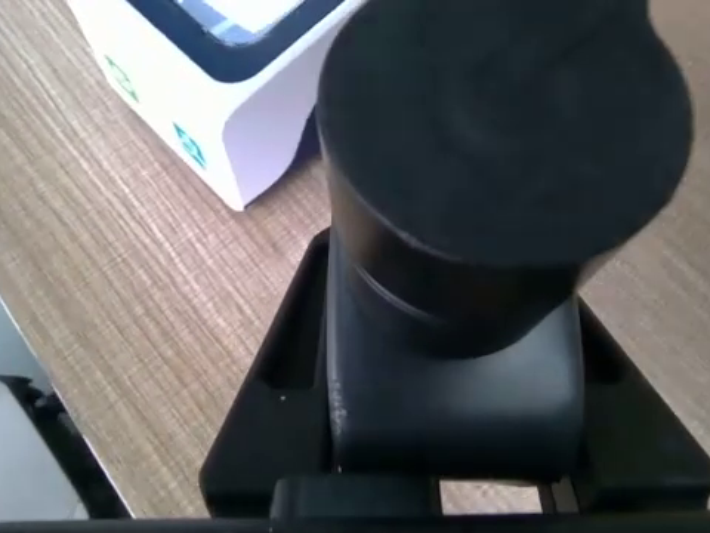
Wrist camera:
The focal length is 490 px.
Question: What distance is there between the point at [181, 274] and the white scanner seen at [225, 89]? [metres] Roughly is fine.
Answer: 0.07 m

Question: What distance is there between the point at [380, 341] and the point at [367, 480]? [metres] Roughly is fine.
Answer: 0.02 m

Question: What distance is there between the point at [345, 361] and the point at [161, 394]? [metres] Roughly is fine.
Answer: 0.12 m

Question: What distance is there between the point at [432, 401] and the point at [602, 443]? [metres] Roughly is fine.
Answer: 0.03 m

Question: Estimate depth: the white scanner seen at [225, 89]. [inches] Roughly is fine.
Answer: 6 in

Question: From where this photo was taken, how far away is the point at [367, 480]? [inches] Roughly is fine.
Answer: 3 in

